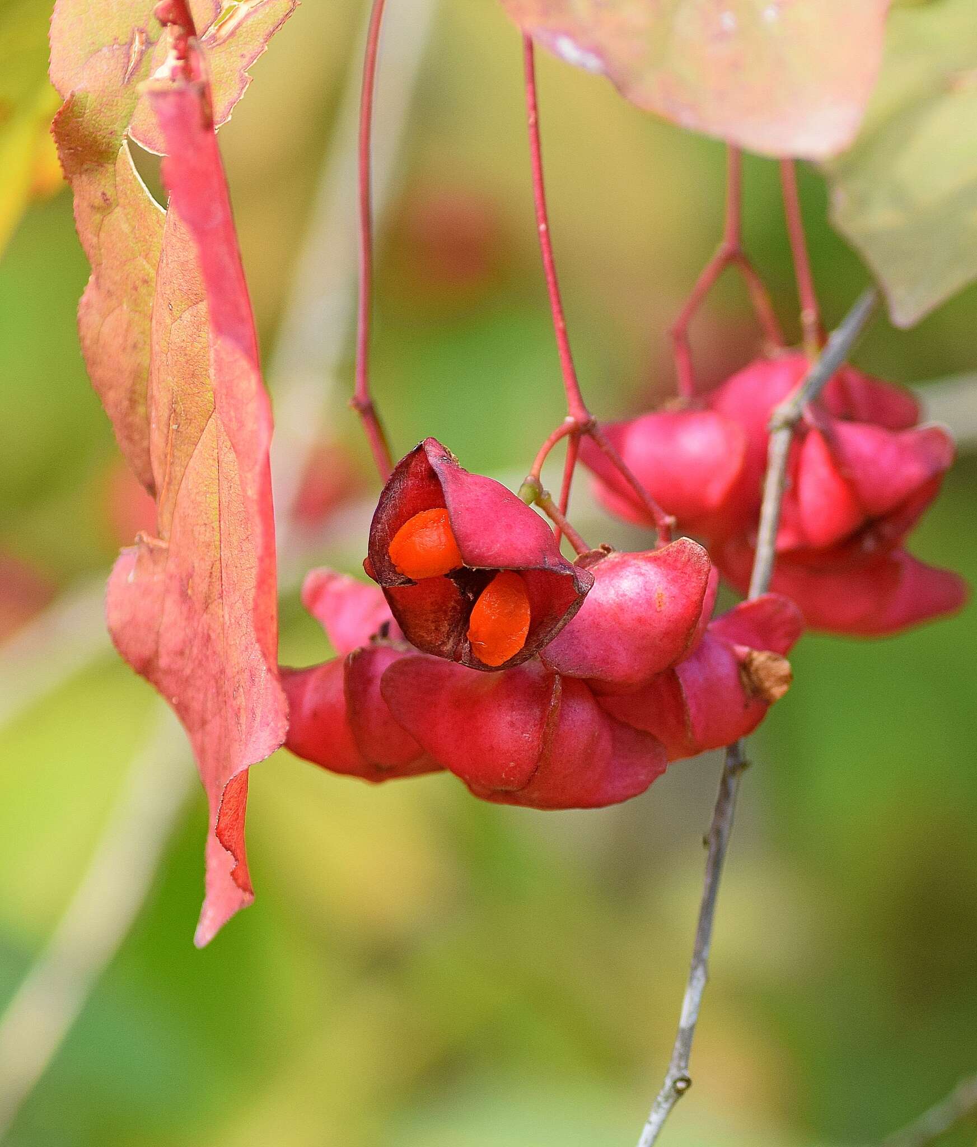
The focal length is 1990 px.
i need the depth for the gray twig seen at (x=787, y=427)
[metres] Format: JSON
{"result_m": 0.152}
What's the distance to the red stem seen at (x=547, y=242) from the camera position in metres? Format: JSON
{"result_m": 0.141}
camera to the orange seed seen at (x=500, y=619) distance pls
[metres] Format: JSON
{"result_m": 0.123}
Depth reading at the point at (x=618, y=8) in metres? Format: JSON
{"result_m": 0.118}
Say the depth of the pink leaf seen at (x=204, y=503). [metres] Format: JSON
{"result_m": 0.118}
How far does the point at (x=631, y=746) lie from the point of view of this shot in metres? Format: JSON
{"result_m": 0.133}
